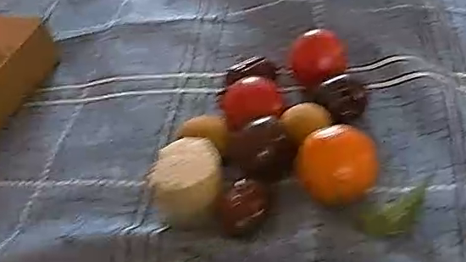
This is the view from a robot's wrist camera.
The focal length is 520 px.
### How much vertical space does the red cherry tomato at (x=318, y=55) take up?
~2.7 centimeters

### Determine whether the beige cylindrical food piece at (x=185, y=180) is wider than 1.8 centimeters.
yes

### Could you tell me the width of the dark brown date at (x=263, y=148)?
~2.8 centimeters

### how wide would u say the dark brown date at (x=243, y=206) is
~2.4 centimeters

